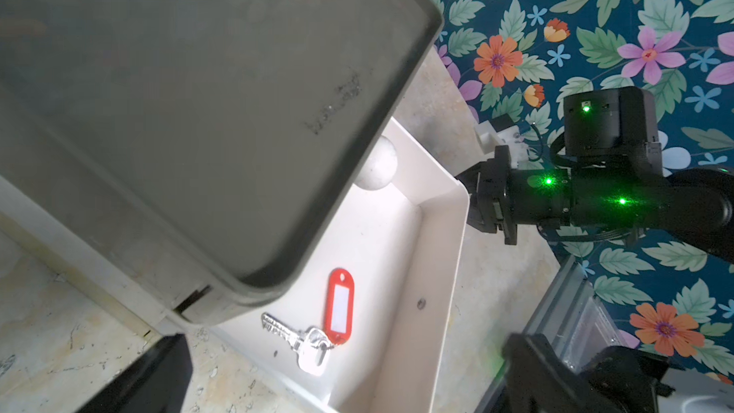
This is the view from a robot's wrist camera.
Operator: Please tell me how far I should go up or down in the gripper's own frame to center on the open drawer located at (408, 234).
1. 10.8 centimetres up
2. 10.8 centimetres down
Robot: 2.
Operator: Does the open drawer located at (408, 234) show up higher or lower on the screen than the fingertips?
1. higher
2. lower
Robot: 1.
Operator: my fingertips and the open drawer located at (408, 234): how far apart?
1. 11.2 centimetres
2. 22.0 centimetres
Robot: 2.
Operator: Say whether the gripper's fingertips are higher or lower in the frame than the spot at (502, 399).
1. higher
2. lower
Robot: 1.
